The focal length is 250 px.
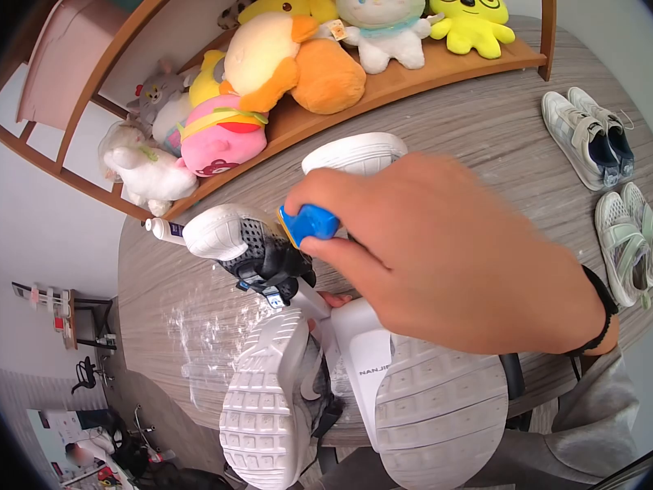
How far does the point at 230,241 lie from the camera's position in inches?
7.55

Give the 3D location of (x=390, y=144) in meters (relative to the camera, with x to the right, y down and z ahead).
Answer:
(0.041, -0.065, 0.149)

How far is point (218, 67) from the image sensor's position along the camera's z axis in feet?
1.287

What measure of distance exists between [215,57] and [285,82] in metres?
0.267

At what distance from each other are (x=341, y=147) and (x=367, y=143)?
0.052 ft

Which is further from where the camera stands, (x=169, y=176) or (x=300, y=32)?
(x=169, y=176)

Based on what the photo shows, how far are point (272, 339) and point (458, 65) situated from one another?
1.593ft

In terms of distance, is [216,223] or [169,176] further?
[169,176]

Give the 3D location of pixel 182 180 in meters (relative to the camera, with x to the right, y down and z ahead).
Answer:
(-0.285, -0.124, 0.423)

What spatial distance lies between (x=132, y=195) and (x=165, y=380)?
1.678 ft

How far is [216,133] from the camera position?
1.137 ft

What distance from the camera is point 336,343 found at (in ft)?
0.948

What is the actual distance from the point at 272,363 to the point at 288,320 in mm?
48

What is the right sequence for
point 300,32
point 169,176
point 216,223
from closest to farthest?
point 216,223 → point 300,32 → point 169,176

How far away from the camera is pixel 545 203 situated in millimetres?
261

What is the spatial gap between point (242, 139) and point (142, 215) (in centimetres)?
35.9

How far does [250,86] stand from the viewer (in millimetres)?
327

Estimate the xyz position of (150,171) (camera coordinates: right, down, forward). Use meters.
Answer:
(-0.346, -0.138, 0.385)

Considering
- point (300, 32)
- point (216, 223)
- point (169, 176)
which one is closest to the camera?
point (216, 223)

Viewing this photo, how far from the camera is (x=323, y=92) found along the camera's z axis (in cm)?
30.6

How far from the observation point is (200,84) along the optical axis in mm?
407

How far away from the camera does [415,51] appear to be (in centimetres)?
31.0
